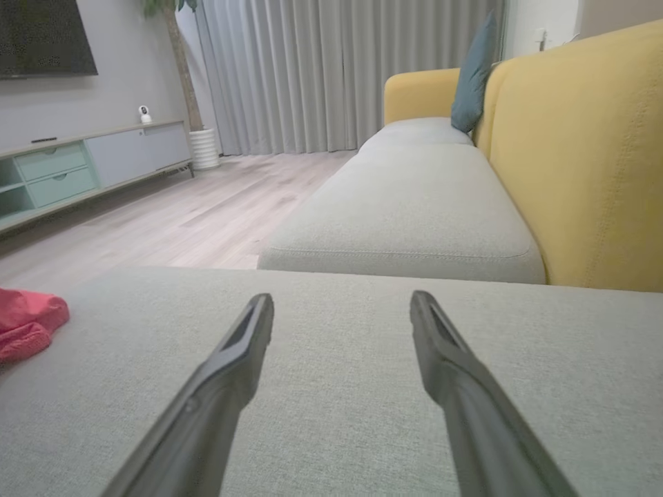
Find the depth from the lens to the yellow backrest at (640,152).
Roughly 16.7 inches.

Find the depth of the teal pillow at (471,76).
Roughly 64.5 inches.

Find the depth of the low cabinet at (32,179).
Roughly 75.2 inches.

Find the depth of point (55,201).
Roughly 80.2 inches.

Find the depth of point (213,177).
Roughly 124.2 inches.

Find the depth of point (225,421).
Roughly 2.7 inches.

